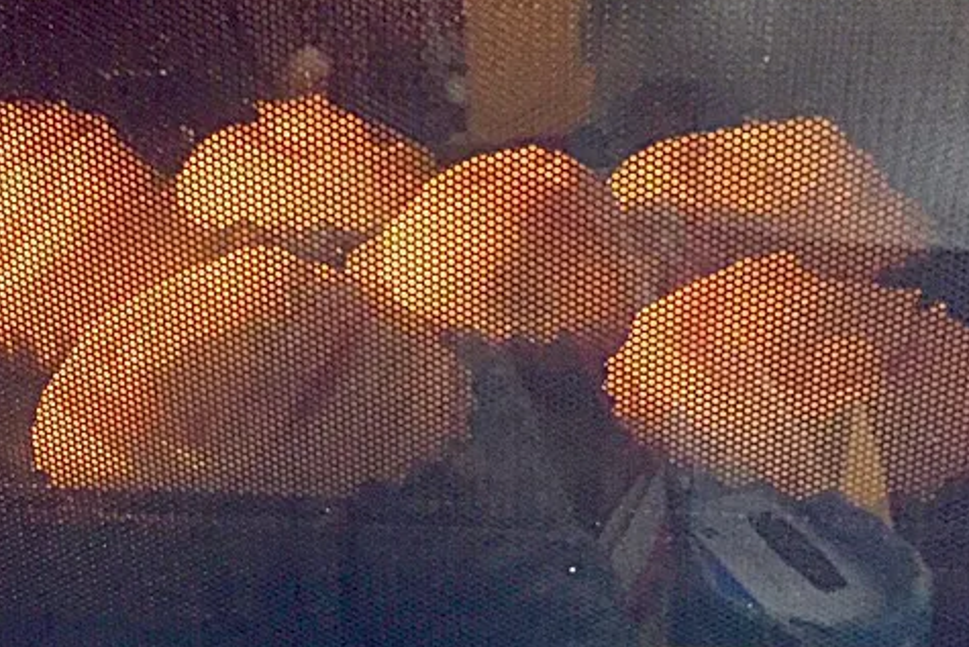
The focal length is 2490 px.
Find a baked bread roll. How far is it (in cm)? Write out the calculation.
Location: (249, 388)
Opposite edges: (41, 401), (466, 376)
Span in pixels = √((466 - 41)² + (401 - 376)²) = 426 px
Real span ≈ 9.6 cm
Distance from the camera = focal length × real span / span in pixels = 2490 × 9.6 / 426 = 56.1 cm
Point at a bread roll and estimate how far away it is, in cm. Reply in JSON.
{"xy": [814, 382], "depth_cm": 54.2}
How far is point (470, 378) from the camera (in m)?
0.55
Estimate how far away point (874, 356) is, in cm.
53.7
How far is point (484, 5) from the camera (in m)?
0.52
